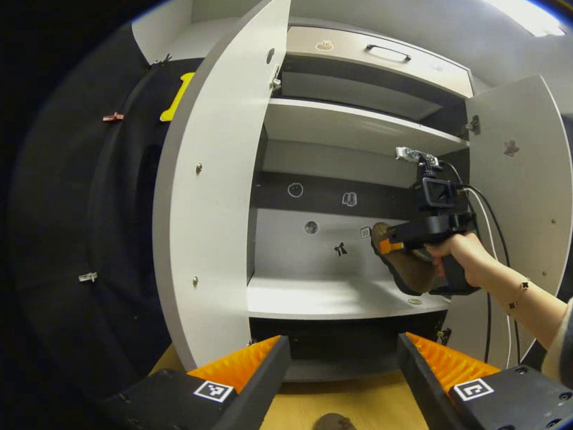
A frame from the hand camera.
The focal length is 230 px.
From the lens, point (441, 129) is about 50.8 cm away.
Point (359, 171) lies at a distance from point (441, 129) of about 30.2 cm.
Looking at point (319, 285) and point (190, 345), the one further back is point (319, 285).
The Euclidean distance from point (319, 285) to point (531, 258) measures 49.3 cm.
